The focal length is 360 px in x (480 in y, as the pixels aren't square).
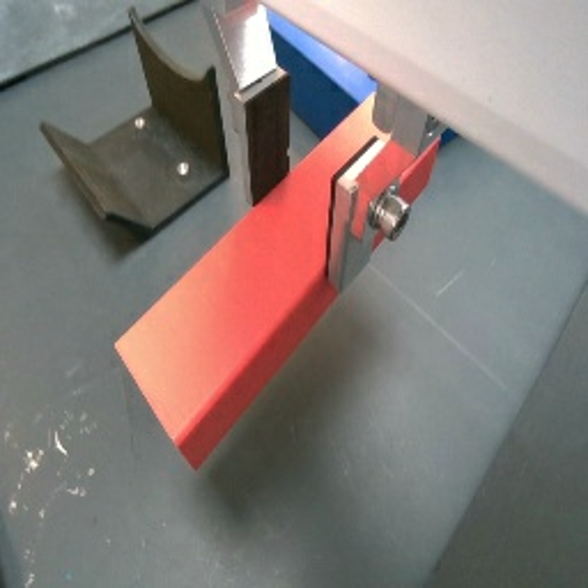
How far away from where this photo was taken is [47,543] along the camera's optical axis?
183 mm

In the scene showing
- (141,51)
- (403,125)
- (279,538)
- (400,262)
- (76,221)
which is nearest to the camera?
(403,125)

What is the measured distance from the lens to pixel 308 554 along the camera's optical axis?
17.6 cm

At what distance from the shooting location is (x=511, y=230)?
0.900 feet

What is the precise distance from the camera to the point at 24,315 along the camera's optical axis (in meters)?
0.251

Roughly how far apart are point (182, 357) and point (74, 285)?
175 mm

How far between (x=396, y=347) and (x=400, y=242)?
72 millimetres

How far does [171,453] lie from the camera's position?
0.664ft

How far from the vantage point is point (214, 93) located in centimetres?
26.6

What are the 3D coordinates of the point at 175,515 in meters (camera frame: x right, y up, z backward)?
(-0.059, -0.087, -0.187)

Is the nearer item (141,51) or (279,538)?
(279,538)

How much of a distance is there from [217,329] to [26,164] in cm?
31.0

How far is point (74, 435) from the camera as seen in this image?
0.686 feet

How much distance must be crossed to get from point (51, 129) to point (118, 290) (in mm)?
131

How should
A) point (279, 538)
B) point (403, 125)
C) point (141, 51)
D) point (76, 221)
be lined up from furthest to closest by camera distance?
point (141, 51), point (76, 221), point (279, 538), point (403, 125)

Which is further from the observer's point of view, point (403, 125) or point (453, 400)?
point (453, 400)

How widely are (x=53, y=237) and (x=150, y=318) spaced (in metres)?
0.201

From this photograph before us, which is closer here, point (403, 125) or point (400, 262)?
point (403, 125)

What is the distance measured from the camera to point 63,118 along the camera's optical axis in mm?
368

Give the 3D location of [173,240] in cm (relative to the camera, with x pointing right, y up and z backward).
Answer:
(-8.9, 3.2, -28.1)

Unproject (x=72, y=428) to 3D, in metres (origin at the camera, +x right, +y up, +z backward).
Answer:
(-0.128, -0.060, -0.211)

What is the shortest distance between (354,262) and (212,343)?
6.1 cm

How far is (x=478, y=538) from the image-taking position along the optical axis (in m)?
0.162
